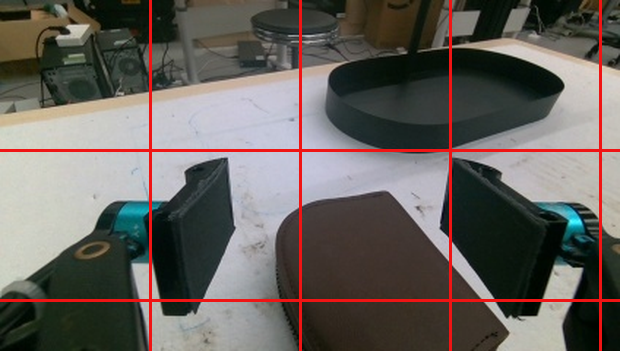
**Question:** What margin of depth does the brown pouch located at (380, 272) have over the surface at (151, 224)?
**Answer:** 8.4 cm

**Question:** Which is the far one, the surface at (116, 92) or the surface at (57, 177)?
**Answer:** the surface at (116, 92)

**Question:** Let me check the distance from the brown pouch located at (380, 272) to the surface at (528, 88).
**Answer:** 38.5 cm

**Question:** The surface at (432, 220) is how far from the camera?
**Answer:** 22.3 cm

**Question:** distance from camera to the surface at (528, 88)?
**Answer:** 40.4 cm

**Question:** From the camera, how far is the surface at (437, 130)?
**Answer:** 27.4 cm

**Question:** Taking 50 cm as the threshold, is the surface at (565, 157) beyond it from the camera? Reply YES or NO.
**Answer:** NO

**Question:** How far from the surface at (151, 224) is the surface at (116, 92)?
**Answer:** 157.6 cm

